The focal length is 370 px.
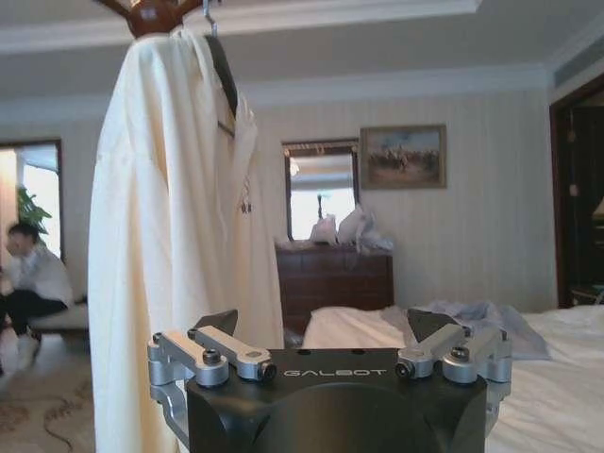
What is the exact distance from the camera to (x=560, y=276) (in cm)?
329.4

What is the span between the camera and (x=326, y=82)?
11.640ft

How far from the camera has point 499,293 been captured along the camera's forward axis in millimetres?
3393

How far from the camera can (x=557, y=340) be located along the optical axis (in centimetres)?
120.6

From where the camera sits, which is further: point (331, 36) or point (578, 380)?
point (331, 36)

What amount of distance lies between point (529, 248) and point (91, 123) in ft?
14.43

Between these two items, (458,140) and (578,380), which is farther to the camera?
(458,140)

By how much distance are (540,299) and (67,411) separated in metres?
3.75

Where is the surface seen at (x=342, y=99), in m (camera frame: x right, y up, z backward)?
(0.358, 1.263, -3.550)

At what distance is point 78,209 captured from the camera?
146.64 inches

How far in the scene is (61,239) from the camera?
3730 millimetres

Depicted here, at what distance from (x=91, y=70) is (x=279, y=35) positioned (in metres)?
1.66

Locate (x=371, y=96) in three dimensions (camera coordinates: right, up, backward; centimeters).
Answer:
(63.5, 128.4, -353.0)

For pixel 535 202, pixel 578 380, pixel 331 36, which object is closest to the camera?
pixel 578 380

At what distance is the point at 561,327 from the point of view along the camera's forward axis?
1393 millimetres

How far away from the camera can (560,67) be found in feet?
10.45

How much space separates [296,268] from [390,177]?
49.35 inches
